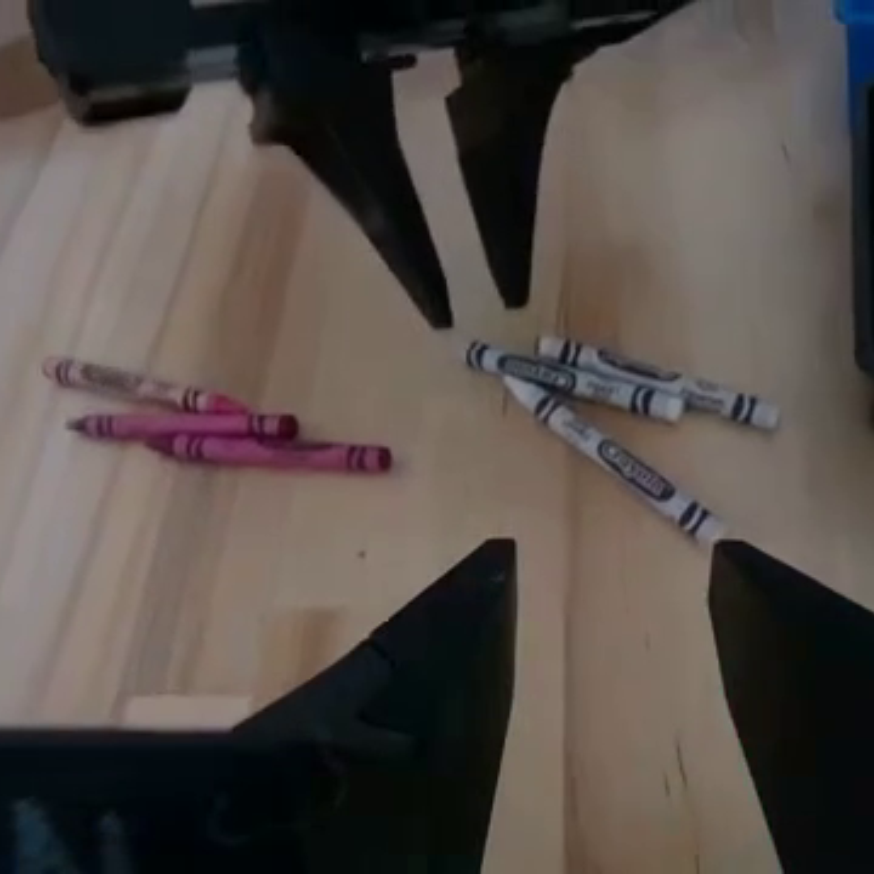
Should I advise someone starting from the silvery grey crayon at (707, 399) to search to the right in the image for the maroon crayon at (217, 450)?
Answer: no
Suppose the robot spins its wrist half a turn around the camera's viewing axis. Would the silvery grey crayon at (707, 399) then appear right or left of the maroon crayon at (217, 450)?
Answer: left
